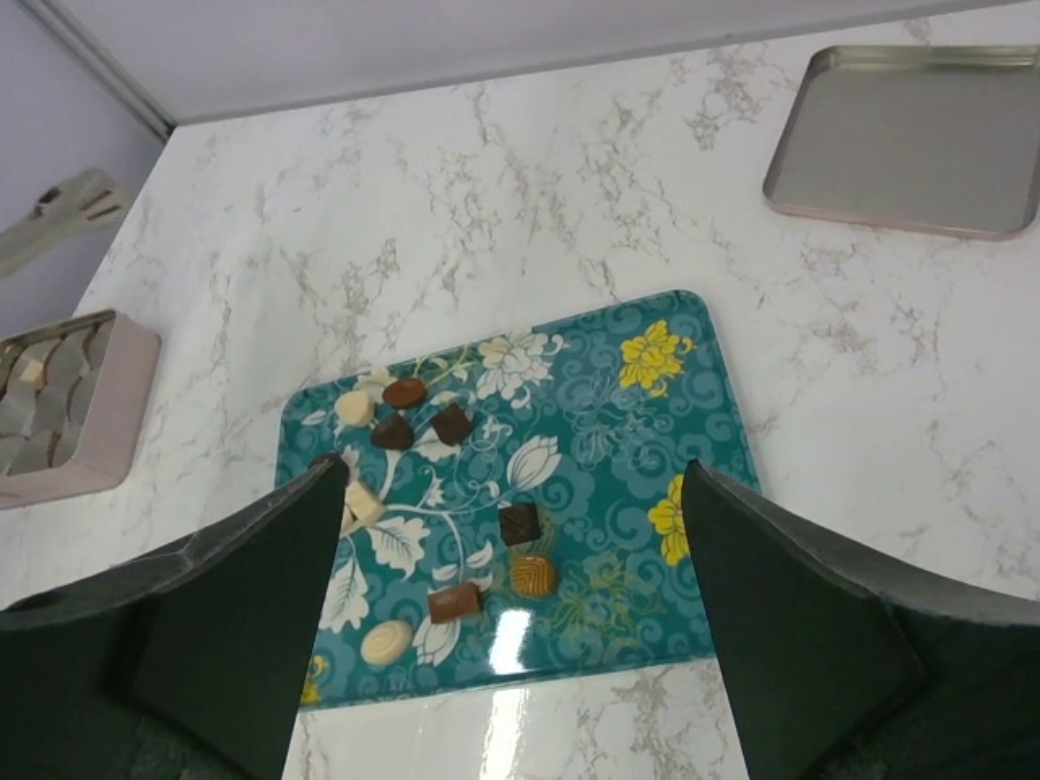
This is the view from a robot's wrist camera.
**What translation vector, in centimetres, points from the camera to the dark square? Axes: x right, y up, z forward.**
(0.0, -9.4, 44.9)

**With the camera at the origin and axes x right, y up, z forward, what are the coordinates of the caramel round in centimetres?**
(1.2, -12.2, 42.6)

